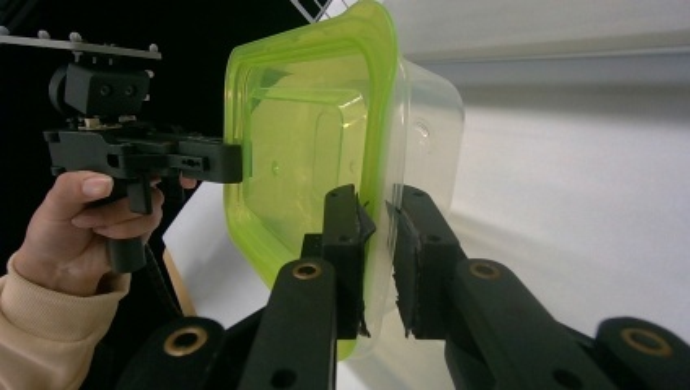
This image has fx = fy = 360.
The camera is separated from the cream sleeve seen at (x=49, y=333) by 0.293 m.
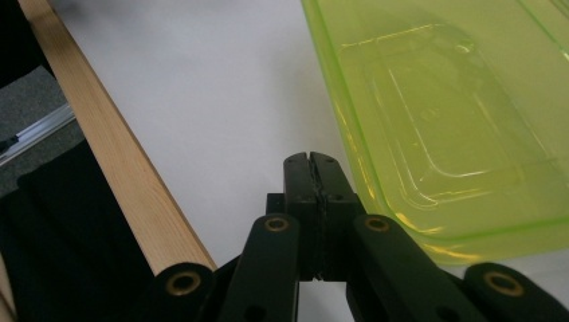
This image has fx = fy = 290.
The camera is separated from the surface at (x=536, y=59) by 0.166 m.
